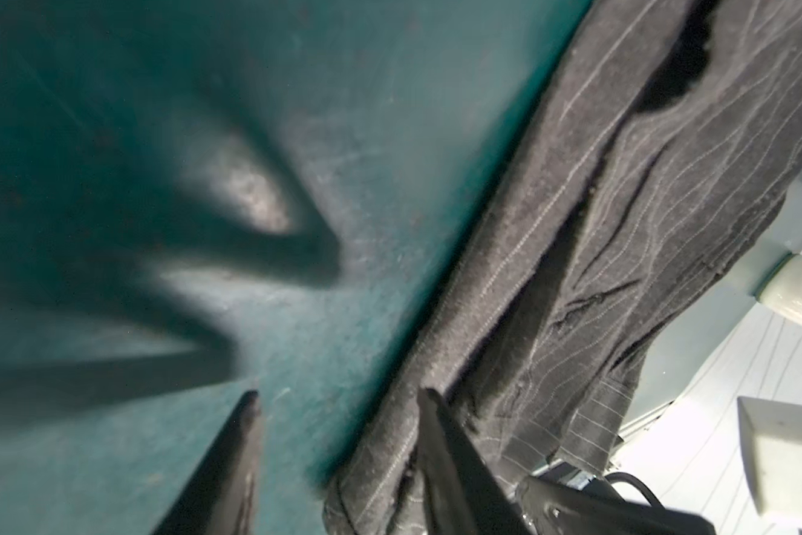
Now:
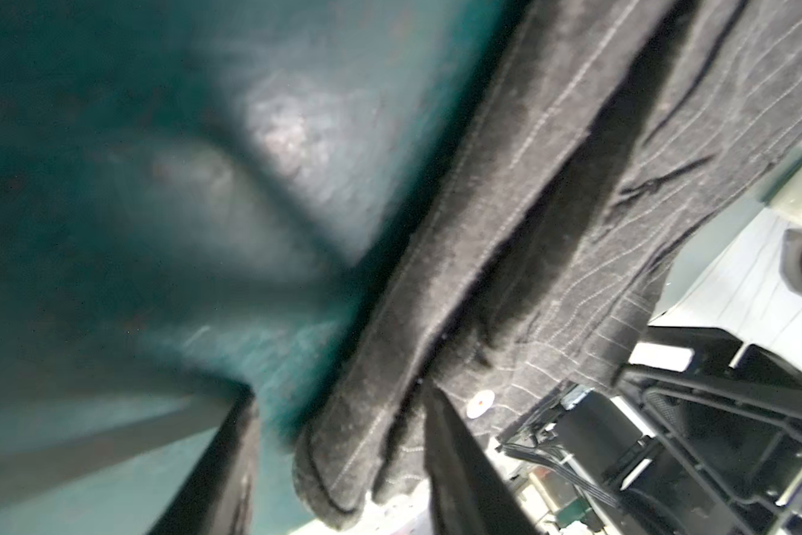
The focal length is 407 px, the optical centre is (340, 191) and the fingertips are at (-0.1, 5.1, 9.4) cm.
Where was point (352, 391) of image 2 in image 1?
[375, 443]
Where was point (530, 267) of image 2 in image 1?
[503, 358]
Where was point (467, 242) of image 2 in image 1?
[456, 340]
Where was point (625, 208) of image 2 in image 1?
[580, 313]
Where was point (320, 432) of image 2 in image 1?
[348, 477]
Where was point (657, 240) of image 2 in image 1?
[612, 338]
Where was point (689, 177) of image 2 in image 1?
[625, 293]
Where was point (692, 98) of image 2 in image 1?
[614, 243]
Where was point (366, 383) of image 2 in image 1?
[385, 437]
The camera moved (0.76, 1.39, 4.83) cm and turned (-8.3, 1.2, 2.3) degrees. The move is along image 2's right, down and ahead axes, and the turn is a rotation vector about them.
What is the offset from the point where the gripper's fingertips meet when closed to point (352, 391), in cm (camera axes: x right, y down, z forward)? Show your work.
In image 1: (375, 443)
Lens distortion: small, but non-square pixels can throw off triangulation
Estimated depth ≈ 9.5 cm
Right of the camera ≈ 0.3 cm
Down from the camera ≈ 4.4 cm
Offset = (right, down, depth) - fingertips = (0.3, 4.4, 9.5) - (-0.1, 5.1, 9.4) = (0.4, -0.7, 0.1) cm
Between the fingers? yes
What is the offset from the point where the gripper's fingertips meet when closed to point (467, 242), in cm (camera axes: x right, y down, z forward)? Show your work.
In image 1: (456, 340)
Lens distortion: small, but non-square pixels can throw off triangulation
Estimated depth ≈ 8.0 cm
Right of the camera = (x - centre x) × depth / focal length = (467 - 340) × 8.0 / 407 = 2.5 cm
Down from the camera = (y - centre y) × depth / focal length = (242 - 191) × 8.0 / 407 = 1.0 cm
Offset = (right, down, depth) - fingertips = (2.5, 1.0, 8.0) - (-0.1, 5.1, 9.4) = (2.6, -4.1, -1.4) cm
Between the fingers? no
